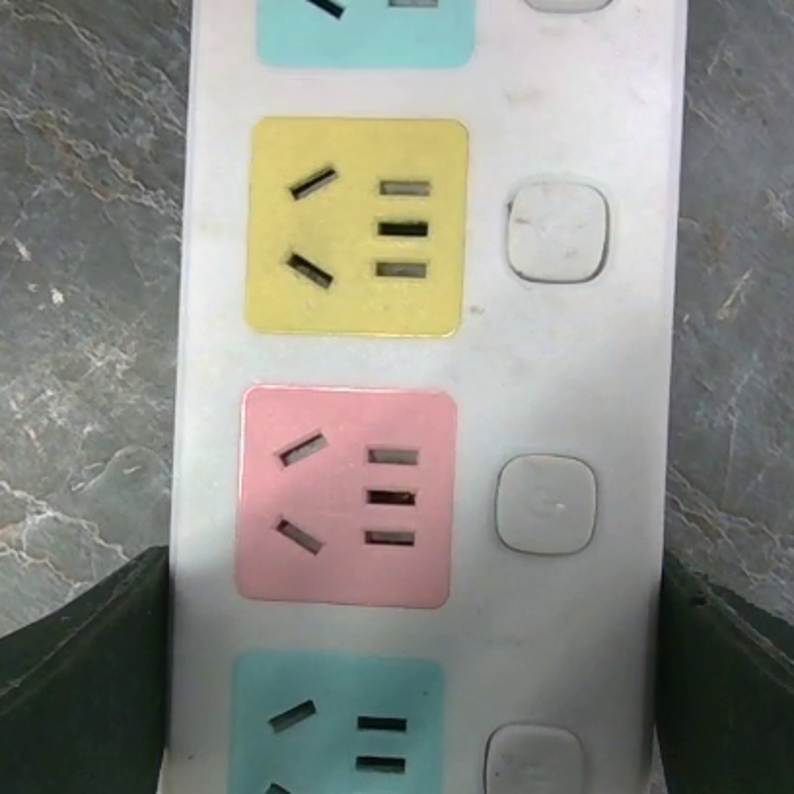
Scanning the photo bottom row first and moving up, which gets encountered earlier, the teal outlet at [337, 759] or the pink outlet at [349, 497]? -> The teal outlet
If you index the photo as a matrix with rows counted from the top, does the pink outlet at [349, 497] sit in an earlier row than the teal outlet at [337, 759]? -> Yes
